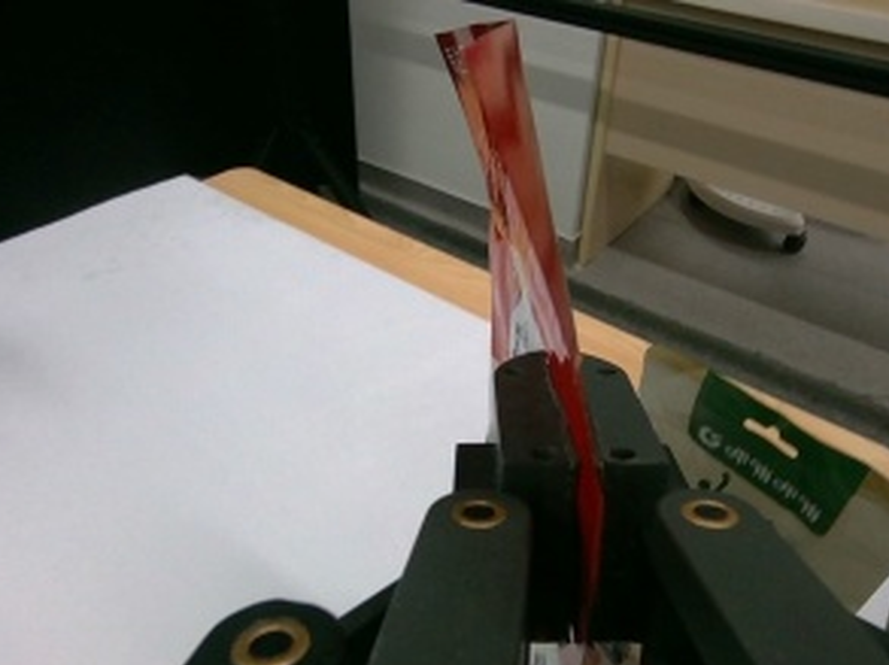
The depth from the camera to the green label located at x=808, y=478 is 11 in.
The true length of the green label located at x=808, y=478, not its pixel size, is 3 in.
